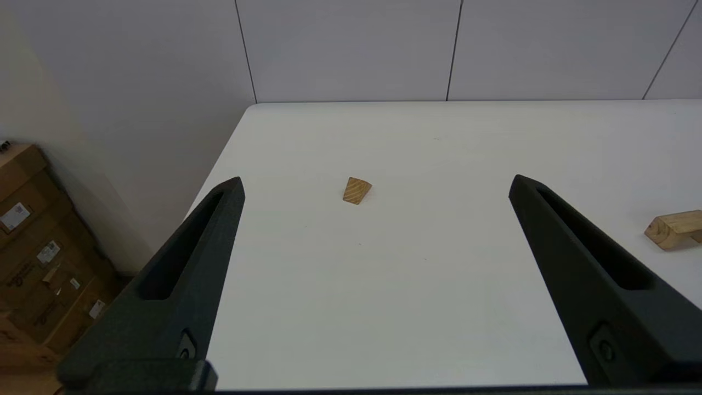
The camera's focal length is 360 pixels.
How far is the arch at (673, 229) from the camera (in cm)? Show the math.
Actual span ≈ 4.0 cm
Edges: (671, 214), (677, 247)
Apparent span = √((677 − 671)² + (247 − 214)²) = 34 px
Depth = focal length × actual span ÷ apparent span = 360 × 4.0 ÷ 34 = 42.4 cm
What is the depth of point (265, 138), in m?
0.630
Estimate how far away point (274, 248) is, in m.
0.431
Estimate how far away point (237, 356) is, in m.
0.330
